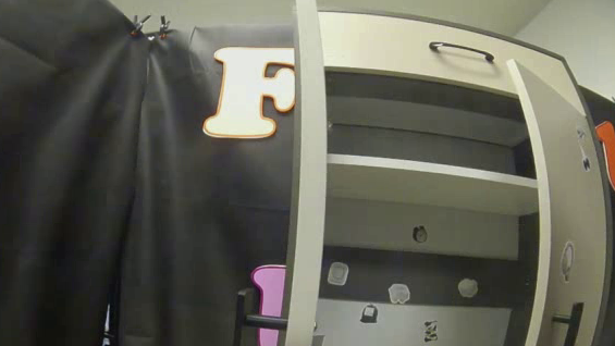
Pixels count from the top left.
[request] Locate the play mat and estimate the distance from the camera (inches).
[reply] I can't find the play mat in this picture.
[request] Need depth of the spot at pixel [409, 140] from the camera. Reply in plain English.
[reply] 30 in or so.
